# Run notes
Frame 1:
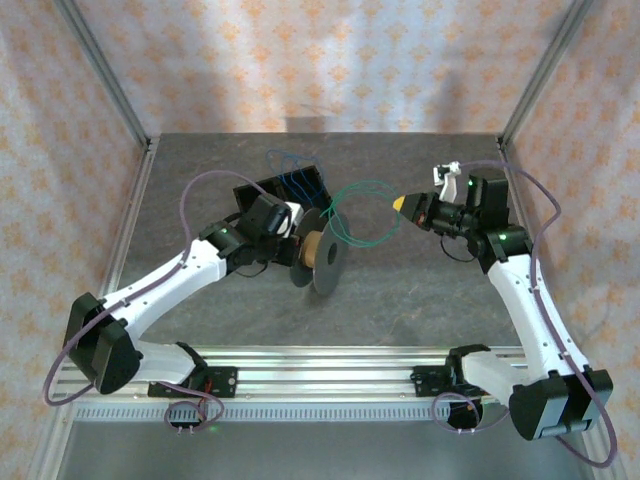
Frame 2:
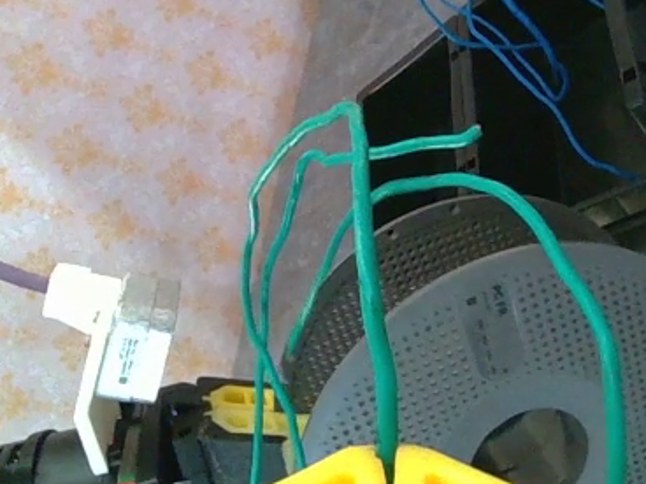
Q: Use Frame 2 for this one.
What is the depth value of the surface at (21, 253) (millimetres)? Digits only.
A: 781
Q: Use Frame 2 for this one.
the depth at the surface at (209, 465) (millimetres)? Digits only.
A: 305
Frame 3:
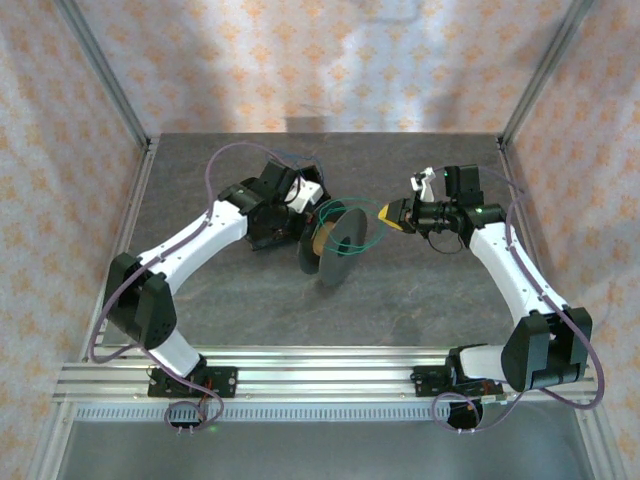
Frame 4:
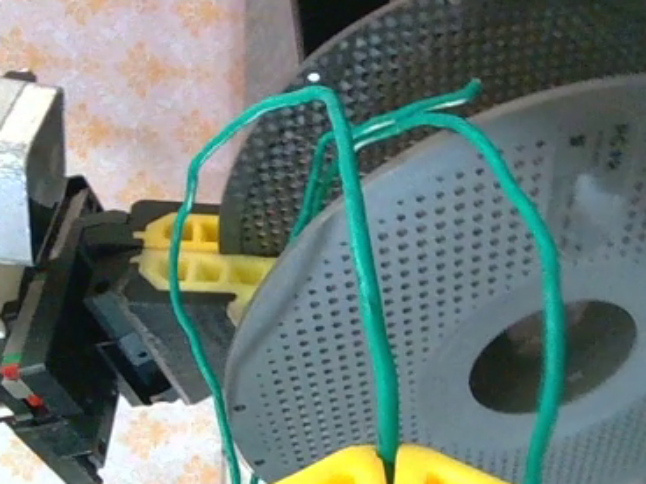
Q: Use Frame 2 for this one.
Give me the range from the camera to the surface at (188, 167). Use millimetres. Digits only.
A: 869
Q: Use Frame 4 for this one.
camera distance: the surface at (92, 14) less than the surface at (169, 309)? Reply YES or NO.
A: NO.
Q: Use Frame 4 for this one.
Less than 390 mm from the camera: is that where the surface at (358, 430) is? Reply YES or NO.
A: YES.
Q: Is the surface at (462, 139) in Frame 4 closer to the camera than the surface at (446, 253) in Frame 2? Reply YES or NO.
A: YES.
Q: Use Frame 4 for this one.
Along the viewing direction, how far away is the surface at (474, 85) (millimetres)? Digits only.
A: 198
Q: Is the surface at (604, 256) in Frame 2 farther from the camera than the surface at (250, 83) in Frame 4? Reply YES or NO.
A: NO.
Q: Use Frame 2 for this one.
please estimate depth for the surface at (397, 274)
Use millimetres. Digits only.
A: 240
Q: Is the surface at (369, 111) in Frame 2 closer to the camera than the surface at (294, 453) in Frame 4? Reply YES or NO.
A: NO.
